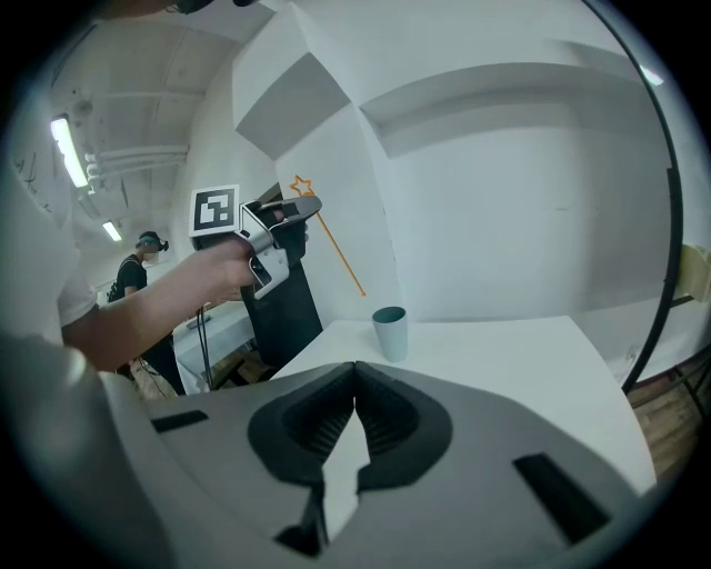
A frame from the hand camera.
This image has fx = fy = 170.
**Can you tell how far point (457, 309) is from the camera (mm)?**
604 mm

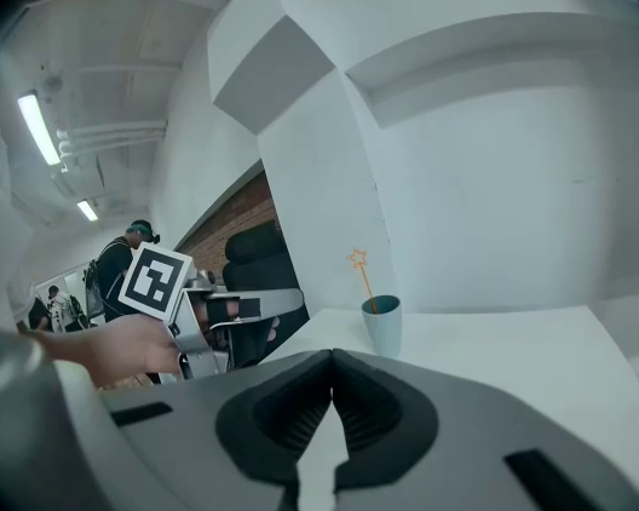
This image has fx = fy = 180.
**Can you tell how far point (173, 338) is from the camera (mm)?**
135 mm

